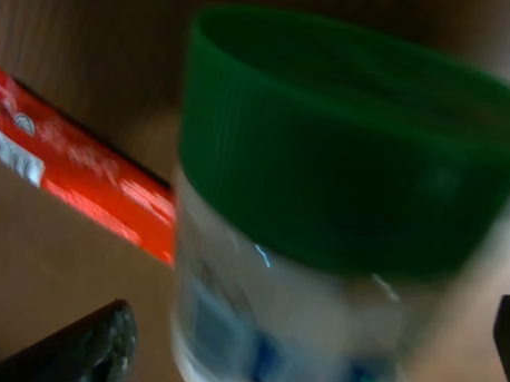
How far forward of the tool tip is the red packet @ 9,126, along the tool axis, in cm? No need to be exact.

6 cm.

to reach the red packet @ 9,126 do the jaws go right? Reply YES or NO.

NO.

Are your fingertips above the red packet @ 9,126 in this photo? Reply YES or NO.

NO.

